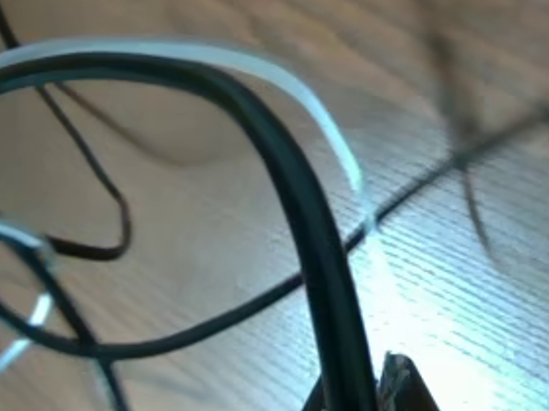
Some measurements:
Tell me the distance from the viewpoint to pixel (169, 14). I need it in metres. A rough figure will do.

0.31 m

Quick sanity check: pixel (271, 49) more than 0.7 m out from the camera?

no

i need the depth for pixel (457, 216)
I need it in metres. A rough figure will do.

0.26 m

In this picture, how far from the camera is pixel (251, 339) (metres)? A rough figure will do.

0.32 m

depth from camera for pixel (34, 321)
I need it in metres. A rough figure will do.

0.41 m

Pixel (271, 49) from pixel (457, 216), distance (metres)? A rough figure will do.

0.11 m

